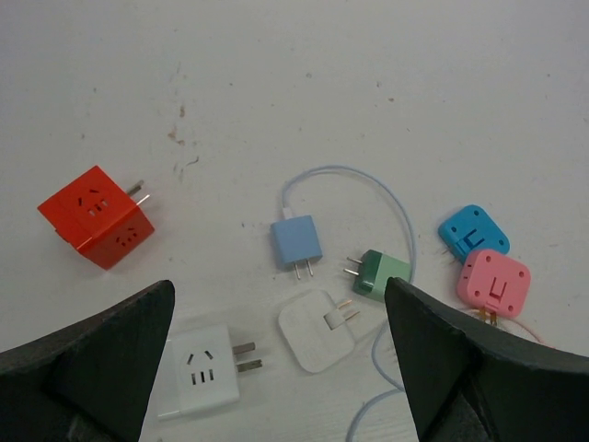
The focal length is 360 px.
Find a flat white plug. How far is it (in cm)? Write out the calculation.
Pixel: (317, 330)
Edges: (303, 295), (341, 358)
Apparent size = √((341 − 303)² + (358 − 295)²) = 74 px
True size ≈ 6.5 cm
Depth = focal length × true size / apparent size = 360 × 6.5 / 74 = 31.6 cm
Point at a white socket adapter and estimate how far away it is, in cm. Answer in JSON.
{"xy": [198, 369], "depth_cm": 25.9}
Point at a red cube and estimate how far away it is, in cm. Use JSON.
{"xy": [97, 229], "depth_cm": 28.9}
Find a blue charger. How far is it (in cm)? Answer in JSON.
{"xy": [294, 243], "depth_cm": 33.9}
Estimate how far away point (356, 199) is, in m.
0.393
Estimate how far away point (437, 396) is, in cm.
9.6
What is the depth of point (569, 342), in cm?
36.4
